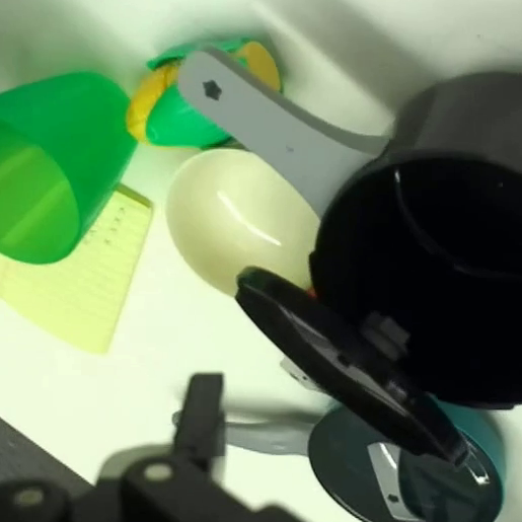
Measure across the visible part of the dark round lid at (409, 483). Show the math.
Real size ≈ 11.4 cm
Edge pixels: (308, 454), (500, 509)
Size in the image = sqrt((500 - 308)^2 + (509 - 454)^2) = 200 px
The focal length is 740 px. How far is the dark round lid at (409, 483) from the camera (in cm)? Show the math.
Distance from the camera = focal length * real size / size in the image = 740 * 11.4 / 200 = 42.2 cm
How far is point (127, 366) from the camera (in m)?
0.511
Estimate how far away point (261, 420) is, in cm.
49.4
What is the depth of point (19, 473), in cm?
84.7
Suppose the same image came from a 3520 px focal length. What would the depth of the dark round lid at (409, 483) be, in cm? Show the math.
Distance from the camera = focal length * real size / size in the image = 3520 * 11.4 / 200 = 200.6 cm
